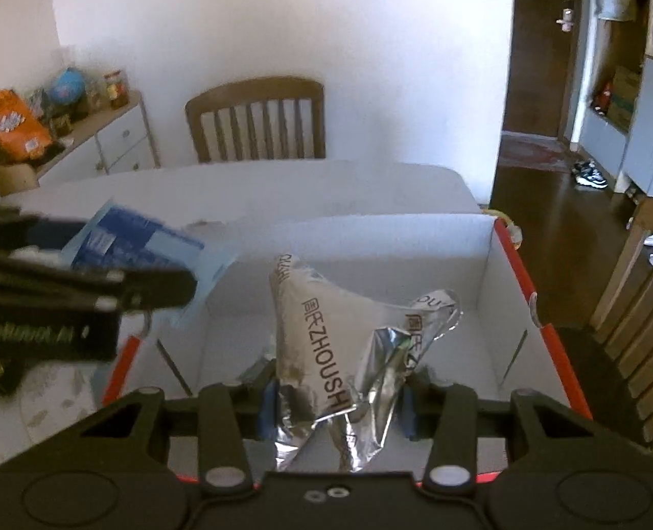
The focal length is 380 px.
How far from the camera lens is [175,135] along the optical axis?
1.298m

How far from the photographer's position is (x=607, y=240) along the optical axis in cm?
162.7

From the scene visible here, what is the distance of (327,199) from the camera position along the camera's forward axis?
54.2 centimetres

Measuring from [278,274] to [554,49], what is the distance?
3.072 m

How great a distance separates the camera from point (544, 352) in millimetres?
206

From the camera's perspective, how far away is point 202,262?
17.7 centimetres

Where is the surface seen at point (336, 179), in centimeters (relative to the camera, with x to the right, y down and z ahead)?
(1.5, -13.3, 58.7)

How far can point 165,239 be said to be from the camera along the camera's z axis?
0.597ft

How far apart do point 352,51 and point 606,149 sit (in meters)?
2.045

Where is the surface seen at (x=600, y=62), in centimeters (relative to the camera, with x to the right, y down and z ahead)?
(194.0, -148.9, 192.1)

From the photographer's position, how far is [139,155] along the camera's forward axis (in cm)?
123.7

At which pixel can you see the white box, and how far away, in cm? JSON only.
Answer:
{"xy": [485, 282], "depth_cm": 32.6}

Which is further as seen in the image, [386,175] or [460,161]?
[460,161]

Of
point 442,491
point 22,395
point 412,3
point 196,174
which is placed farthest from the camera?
point 412,3

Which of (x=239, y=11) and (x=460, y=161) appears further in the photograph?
(x=460, y=161)

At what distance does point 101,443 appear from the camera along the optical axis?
2.30 inches

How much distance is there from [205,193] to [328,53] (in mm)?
762

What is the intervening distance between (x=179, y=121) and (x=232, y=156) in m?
0.267
